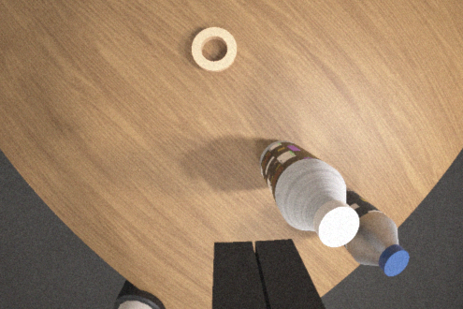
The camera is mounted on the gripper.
| jaw tips to the bottle seen at (309,193) forward along the tool axis | 107 millimetres |
| left-right and up-down from the gripper's centerline to the roll of tape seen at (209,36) | 23 millimetres left; 127 millimetres up |
| pixel (273,88) relative to gripper | 57 millimetres right; 65 millimetres up; 265 millimetres forward |
| end effector tip to the bottle seen at (375,238) distance | 216 millimetres |
| fingertip approach distance the roll of tape | 250 millimetres |
